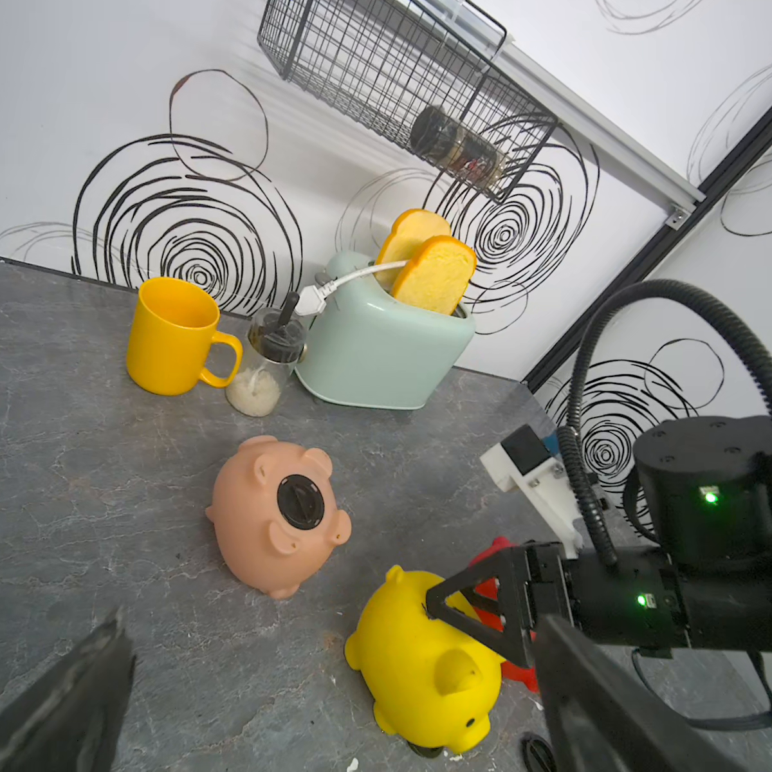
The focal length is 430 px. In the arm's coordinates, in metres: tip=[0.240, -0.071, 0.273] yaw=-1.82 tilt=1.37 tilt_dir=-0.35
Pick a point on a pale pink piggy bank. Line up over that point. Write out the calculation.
Pale pink piggy bank: pixel (280, 523)
Where the gripper would land: below the image
Error right in the image ≈ 0.043 m
Error up in the image ≈ 0.149 m
Image right, in the arm's axes = (cos(yaw), sin(yaw)) = (cos(-1.82), sin(-1.82)) = (-0.247, -0.969)
Image up, in the arm's axes = (-sin(yaw), cos(yaw)) = (0.969, -0.247)
Move = error right × image right + error up × image up = 0.043 × (-0.247, -0.969) + 0.149 × (0.969, -0.247) = (0.134, -0.078) m
Goal = tip + move = (0.240, -0.071) + (0.134, -0.078) = (0.374, -0.149) m
Distance to move = √(0.134² + (-0.078)²) = 0.155 m
Lined up already (within 0.02 m)? 0.155 ≥ 0.02, so no
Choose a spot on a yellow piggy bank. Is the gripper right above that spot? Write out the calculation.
Yellow piggy bank: pixel (431, 673)
Where the gripper would land: below the image
Error right in the image ≈ 0.170 m
Error up in the image ≈ 0.076 m
Image right, in the arm's axes = (cos(yaw), sin(yaw)) = (cos(-1.82), sin(-1.82)) = (-0.247, -0.969)
Image up, in the arm's axes = (-sin(yaw), cos(yaw)) = (0.969, -0.247)
Move = error right × image right + error up × image up = 0.170 × (-0.247, -0.969) + 0.076 × (0.969, -0.247) = (0.032, -0.184) m
Goal = tip + move = (0.240, -0.071) + (0.032, -0.184) = (0.272, -0.255) m
Distance to move = √(0.032² + (-0.184)²) = 0.187 m
Lined up (within 0.02 m)? 0.187 ≥ 0.02, so no
